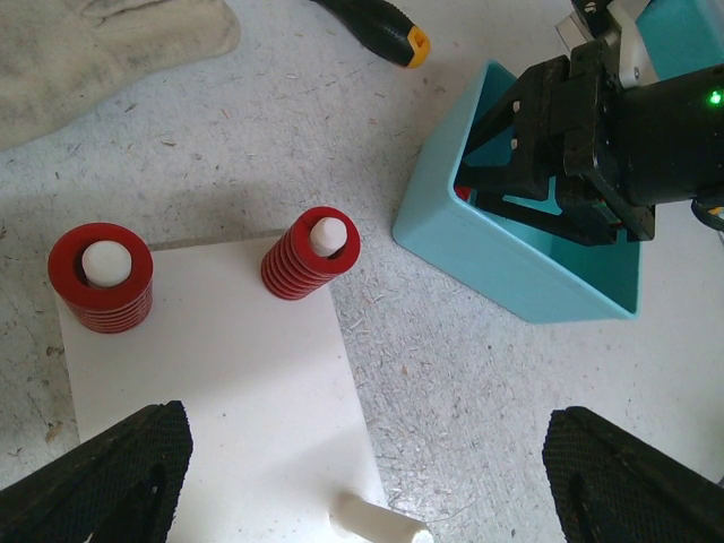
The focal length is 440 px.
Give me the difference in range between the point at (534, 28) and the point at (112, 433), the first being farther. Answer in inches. 14.0 in.
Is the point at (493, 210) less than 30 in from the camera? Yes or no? Yes.
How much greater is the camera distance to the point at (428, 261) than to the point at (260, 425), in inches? 3.2 in.
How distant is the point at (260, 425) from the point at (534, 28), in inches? 17.4 in.
